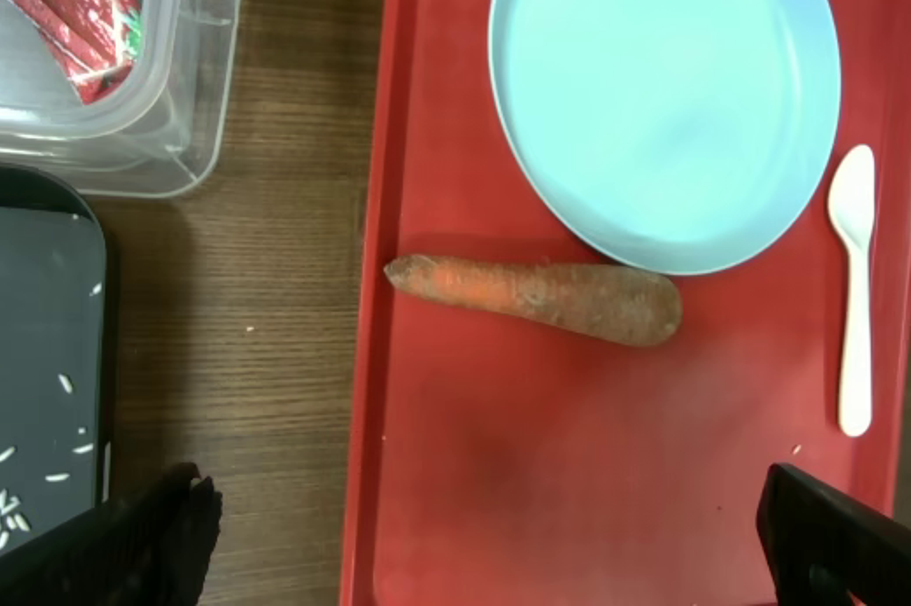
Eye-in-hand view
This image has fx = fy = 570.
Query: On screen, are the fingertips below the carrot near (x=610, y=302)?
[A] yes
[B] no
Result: A
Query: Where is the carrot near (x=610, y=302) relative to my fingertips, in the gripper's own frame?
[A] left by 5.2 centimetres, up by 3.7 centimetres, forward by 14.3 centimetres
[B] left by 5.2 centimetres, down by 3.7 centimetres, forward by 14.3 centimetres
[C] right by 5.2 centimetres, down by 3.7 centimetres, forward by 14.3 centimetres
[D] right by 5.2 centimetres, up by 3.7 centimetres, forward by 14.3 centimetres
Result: C
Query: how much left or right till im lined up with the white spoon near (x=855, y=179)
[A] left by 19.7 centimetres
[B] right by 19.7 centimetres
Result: B
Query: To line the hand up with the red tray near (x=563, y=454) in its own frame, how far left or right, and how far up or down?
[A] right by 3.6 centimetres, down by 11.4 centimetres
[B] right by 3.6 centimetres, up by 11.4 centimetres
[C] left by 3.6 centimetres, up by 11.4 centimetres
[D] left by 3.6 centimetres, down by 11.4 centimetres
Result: A
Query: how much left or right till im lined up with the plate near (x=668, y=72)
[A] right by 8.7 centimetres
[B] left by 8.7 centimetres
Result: A
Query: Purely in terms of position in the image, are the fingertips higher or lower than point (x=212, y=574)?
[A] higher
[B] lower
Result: A
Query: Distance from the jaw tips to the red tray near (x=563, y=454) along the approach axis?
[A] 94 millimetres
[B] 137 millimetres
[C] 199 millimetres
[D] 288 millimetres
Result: B
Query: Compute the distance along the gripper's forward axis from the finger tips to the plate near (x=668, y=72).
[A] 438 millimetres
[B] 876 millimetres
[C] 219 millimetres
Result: C
